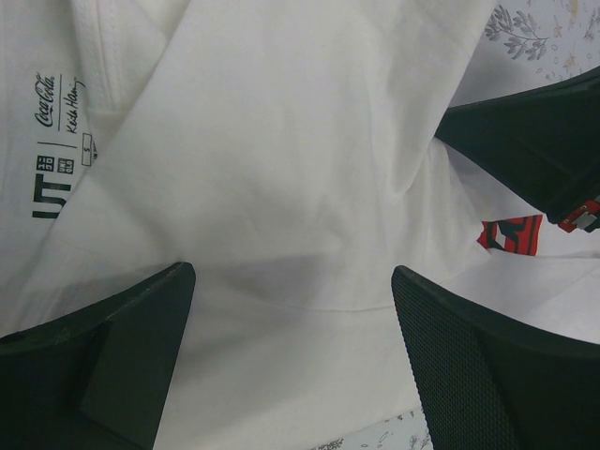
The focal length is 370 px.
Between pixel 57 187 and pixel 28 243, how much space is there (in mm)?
20

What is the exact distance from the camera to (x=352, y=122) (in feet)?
0.60

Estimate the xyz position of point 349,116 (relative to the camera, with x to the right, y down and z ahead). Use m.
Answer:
(0.028, -0.055, 0.181)

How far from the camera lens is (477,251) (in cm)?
28.2

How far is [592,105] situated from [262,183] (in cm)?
15.8

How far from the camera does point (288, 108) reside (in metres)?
0.16

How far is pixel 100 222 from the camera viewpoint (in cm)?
12.6

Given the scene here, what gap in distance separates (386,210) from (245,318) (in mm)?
100

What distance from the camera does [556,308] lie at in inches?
15.30

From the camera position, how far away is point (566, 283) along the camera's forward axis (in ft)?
1.30

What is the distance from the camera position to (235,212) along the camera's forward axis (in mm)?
155

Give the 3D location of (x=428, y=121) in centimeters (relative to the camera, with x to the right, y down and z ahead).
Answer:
(7.7, -6.0, 20.7)

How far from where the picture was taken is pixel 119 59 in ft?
0.39

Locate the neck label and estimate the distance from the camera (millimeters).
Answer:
(56, 141), 120 millimeters

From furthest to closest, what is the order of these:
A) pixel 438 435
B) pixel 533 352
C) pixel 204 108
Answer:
1. pixel 204 108
2. pixel 438 435
3. pixel 533 352

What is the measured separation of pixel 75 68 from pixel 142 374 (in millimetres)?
101

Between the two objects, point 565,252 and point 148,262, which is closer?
point 148,262

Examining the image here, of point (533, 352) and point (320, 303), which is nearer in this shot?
point (533, 352)
